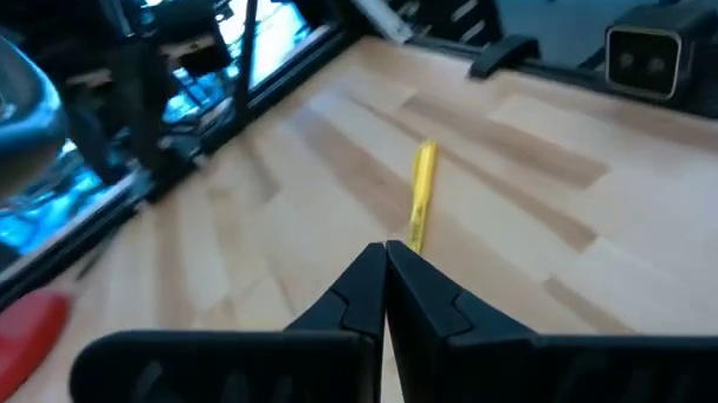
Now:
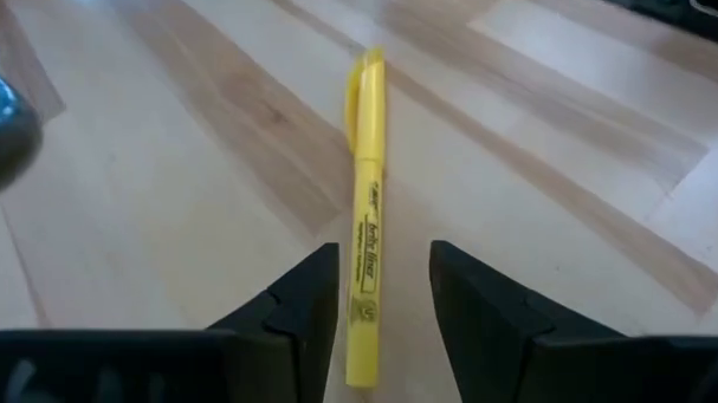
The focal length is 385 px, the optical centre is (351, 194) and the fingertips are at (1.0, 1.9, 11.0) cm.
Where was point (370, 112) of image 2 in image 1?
[423, 172]
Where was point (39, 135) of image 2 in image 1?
[271, 202]
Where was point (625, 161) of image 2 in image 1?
[558, 180]
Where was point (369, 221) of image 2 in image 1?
[415, 223]
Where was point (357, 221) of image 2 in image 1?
[411, 224]
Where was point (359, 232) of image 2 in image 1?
[410, 227]
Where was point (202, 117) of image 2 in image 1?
[344, 186]
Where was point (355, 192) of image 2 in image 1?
[412, 211]
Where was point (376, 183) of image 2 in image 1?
[422, 206]
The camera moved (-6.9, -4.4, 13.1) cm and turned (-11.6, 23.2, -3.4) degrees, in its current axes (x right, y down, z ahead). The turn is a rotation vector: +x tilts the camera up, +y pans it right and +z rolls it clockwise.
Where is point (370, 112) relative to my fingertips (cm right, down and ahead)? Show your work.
In image 1: (423, 172)
Lens distortion: small
Corrected for the turn = (423, 172) rotated by (11.6, -23.2, 3.4) degrees = (268, 90)
Disparity in x = 268 − 370 = -102 px
Pixels from centre = 268 − 351 = -83 px
Depth = (focal length × move right − pixels from centre × move ahead) / disparity = (385 × (-6.9) − (-83) × 13.1) / (-102) = (-2656.5 − (-1087.3)) / (-102) = -1569.2 / (-102) = 15.4 cm
Right of the camera = (x − centre x) × depth / focal length = (370 − 351) × 15.4 / 385 = 0.8 cm
Down from the camera = (y − centre y) × depth / focal length = (112 − 194) × 15.4 / 385 = -3.3 cm
Offset = (right, down, depth) − fingertips = (0.8, -3.3, 15.4) − (1.0, 1.9, 11.0) = (-0.2, -5.2, 4.4) cm
Between the fingers? no
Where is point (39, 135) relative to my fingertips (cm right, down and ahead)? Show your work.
In image 1: (271, 202)
Lens distortion: too large to triangulate
Depth ≈ 19.2 cm
Right of the camera ≈ -15.8 cm
Down from the camera ≈ -3.0 cm
Offset = (right, down, depth) − fingertips = (-15.8, -3.0, 19.2) − (1.0, 1.9, 11.0) = (-16.8, -4.9, 8.2) cm
Between the fingers? no
